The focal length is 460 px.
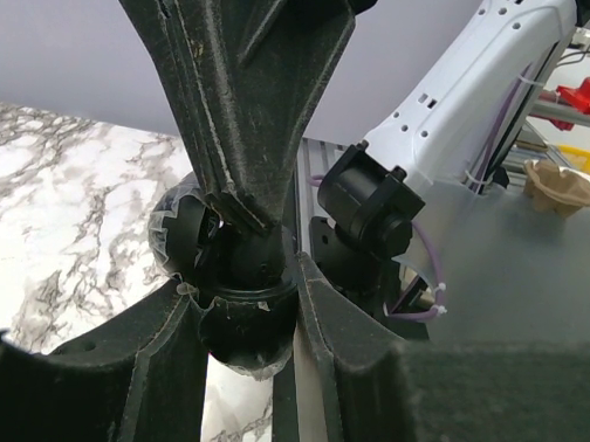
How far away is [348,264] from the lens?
0.458 metres

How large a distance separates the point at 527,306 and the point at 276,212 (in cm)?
53.6

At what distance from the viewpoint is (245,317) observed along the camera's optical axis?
0.337 feet

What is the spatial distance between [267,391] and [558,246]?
20.17 inches

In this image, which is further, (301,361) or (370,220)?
(370,220)

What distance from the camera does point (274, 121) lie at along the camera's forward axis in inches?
4.19

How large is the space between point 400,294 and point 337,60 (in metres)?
0.417

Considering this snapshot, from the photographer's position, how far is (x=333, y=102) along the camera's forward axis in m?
0.699

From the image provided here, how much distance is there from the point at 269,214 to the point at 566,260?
67.6cm

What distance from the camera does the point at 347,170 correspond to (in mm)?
417

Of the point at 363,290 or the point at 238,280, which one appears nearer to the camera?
the point at 238,280

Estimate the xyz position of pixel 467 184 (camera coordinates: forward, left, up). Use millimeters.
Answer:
(751, -278, 60)

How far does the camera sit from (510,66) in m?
0.381

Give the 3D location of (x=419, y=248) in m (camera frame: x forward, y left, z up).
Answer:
(0.586, -0.156, -0.034)

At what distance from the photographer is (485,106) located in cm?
40.0

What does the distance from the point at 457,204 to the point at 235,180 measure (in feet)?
2.160

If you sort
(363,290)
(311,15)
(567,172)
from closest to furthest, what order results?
(311,15) < (363,290) < (567,172)

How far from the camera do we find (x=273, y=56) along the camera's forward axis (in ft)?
0.374

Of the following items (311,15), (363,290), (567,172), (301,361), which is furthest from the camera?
(567,172)

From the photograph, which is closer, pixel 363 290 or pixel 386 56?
pixel 363 290

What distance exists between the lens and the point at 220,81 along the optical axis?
0.094 meters

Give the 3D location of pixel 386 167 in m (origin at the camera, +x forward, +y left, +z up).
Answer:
(0.400, -0.079, 0.046)

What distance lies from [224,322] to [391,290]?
0.427 metres
